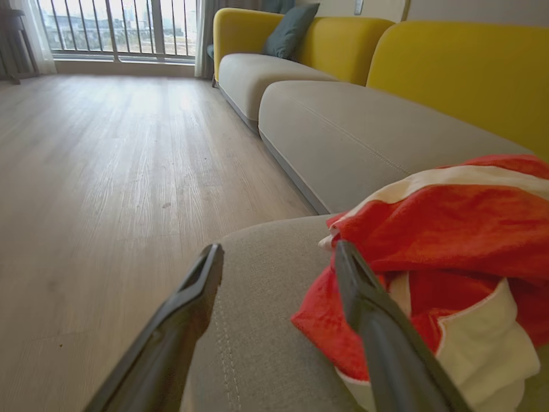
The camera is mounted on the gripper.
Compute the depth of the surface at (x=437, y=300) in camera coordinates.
about 17.3cm
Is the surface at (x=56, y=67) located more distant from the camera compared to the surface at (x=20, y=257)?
yes
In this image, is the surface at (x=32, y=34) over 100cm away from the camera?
yes
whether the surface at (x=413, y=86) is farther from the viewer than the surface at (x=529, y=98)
yes
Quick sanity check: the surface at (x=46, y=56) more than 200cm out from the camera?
yes
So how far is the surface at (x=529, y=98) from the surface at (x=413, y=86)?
about 45.3cm
